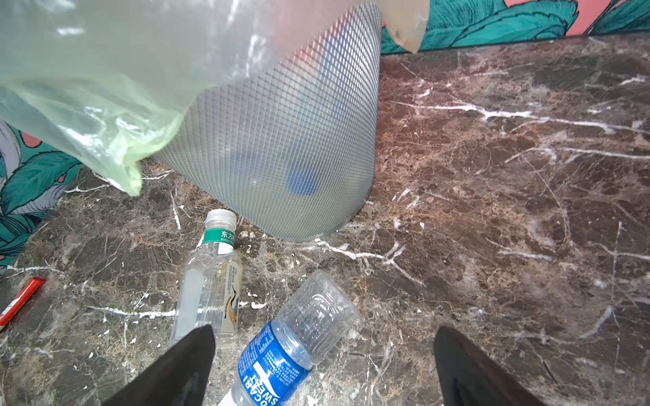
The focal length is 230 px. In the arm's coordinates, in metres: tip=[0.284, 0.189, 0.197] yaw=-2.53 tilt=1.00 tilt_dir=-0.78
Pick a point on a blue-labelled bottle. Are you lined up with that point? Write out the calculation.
Blue-labelled bottle: pixel (281, 359)
Where the gripper would land if lowered straight down: (363, 343)
Gap right in the picture ≈ -0.070 m
Gap up in the picture ≈ -0.012 m
Picture right, in the arm's axes = (cos(yaw), sin(yaw)) = (cos(-2.53), sin(-2.53)) = (-0.819, -0.574)
Picture up, in the arm's axes = (-sin(yaw), cos(yaw)) = (0.574, -0.819)
Move = gap right * picture right + gap up * picture up = -0.070 * (-0.819, -0.574) + (-0.012) * (0.574, -0.819) = (0.050, 0.050) m
Goal = tip + move = (0.284, 0.189) + (0.050, 0.050) = (0.334, 0.239) m
Length of the move = sqrt(0.050^2 + 0.050^2) = 0.071 m
Lined up (within 0.02 m)? 0.071 >= 0.02, so no
